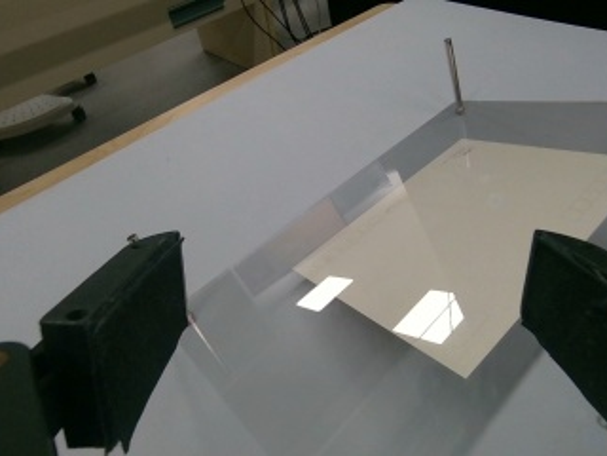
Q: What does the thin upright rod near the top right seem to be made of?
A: Shiny metal
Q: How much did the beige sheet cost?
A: I can't tell what the beige sheet cost from a photo.
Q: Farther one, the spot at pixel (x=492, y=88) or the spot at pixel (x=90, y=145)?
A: The spot at pixel (x=90, y=145) is more distant.
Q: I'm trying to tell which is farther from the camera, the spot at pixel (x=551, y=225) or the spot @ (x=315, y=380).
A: The more distant is the spot at pixel (x=551, y=225).
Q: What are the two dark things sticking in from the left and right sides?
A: Gripper fingers
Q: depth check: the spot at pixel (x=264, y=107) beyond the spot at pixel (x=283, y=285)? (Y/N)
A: Y
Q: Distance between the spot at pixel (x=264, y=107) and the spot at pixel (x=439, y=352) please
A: I get 312 mm.
